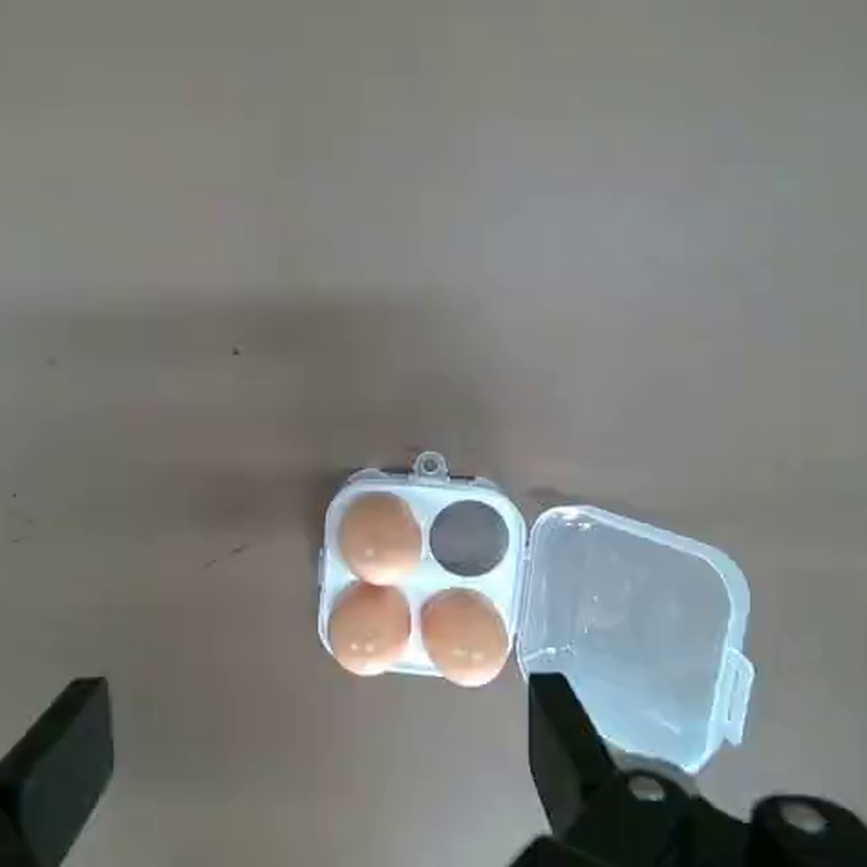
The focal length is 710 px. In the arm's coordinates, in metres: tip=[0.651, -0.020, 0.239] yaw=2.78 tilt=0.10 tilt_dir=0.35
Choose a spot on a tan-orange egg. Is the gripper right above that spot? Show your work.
Tan-orange egg: at (381, 536)
Spot straight below the gripper: (381, 453)
Error right in the image ~ 0.003 m
Error up in the image ~ -0.031 m
Image right, in the arm's axes = (cos(yaw), sin(yaw)) = (cos(2.78), sin(2.78)) = (-0.935, 0.354)
Image up, in the arm's axes = (-sin(yaw), cos(yaw)) = (-0.354, -0.935)
Move = error right * image right + error up * image up = 0.003 * (-0.935, 0.354) + (-0.031) * (-0.354, -0.935) = (0.008, 0.030) m
Goal = tip + move = (0.651, -0.020) + (0.008, 0.030) = (0.659, 0.010) m
Length of the move = sqrt(0.008**2 + 0.030**2) = 0.031 m
Lined up (within 0.02 m)? 0.031 >= 0.02, so no
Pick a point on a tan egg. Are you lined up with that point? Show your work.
Tan egg: at (465, 639)
Spot straight below the gripper: (381, 453)
Error right in the image ~ 0.044 m
Error up in the image ~ -0.084 m
Image right, in the arm's axes = (cos(yaw), sin(yaw)) = (cos(2.78), sin(2.78)) = (-0.935, 0.354)
Image up, in the arm's axes = (-sin(yaw), cos(yaw)) = (-0.354, -0.935)
Move = error right * image right + error up * image up = 0.044 * (-0.935, 0.354) + (-0.084) * (-0.354, -0.935) = (-0.011, 0.094) m
Goal = tip + move = (0.651, -0.020) + (-0.011, 0.094) = (0.640, 0.074) m
Length of the move = sqrt((-0.011)**2 + 0.094**2) = 0.095 m
Lined up (within 0.02 m)? 0.095 >= 0.02, so no
